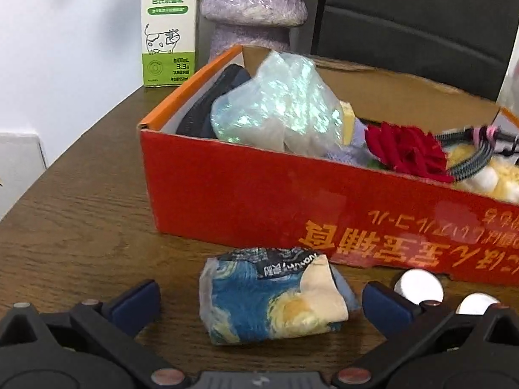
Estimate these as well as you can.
<question>Taking the orange cardboard box at (211, 190) as the fixed target, in which direction, right or left, must the red flower travel within the frame?</question>
<answer>Left.</answer>
<question>Taking the shiny plastic bag at (285, 110) as the fixed target, in which direction, right or left, must the red flower travel within the frame?</question>
<answer>Left.</answer>
<question>is the shiny plastic bag at (285, 110) too wide for a gripper opening of 3.2 cm? Answer yes or no.</question>
<answer>Yes.</answer>
<question>Which vertical direction in the image is the orange cardboard box at (211, 190) from the shiny plastic bag at (285, 110)? Answer up or down.</question>
<answer>Down.</answer>
